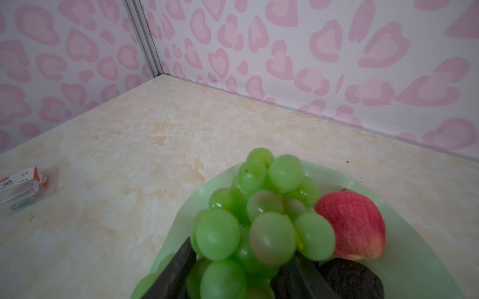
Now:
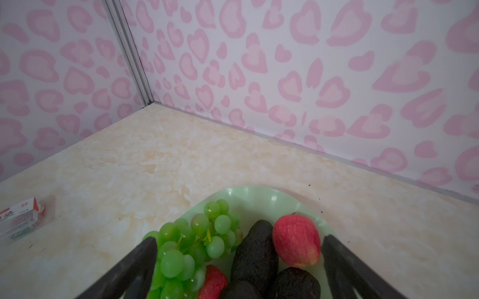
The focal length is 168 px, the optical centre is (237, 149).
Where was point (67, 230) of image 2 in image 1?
[70, 203]
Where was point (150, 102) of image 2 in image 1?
[158, 73]
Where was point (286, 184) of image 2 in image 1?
[318, 159]
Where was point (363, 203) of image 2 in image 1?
[420, 184]
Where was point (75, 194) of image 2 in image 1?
[79, 165]
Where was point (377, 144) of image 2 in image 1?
[436, 113]
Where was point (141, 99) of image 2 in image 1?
[149, 70]
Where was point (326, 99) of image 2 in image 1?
[374, 55]
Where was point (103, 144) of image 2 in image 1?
[109, 115]
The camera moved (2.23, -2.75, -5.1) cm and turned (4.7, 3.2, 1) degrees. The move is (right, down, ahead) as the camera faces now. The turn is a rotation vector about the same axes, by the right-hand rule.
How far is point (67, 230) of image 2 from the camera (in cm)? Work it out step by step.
In image 1: (70, 203)
Lens distortion: small
Corrected for the turn = (70, 203) rotated by (-4.7, -3.2, -1) degrees = (45, 226)
Disparity in x = 45 - 67 = -22 px
Pixels from centre = 45 - 237 = -192 px
Depth = (focal length × move right - pixels from centre × move ahead) / disparity = (168 × 2.23 - (-192) × (-5.1)) / (-22) = (374.64 - 979.2) / (-22) = -604.56 / (-22) = 27.5 cm
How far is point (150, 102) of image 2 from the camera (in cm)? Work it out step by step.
In image 1: (158, 73)
Lens distortion: small, but non-square pixels can throw off triangulation
Estimated depth ≈ 67.9 cm
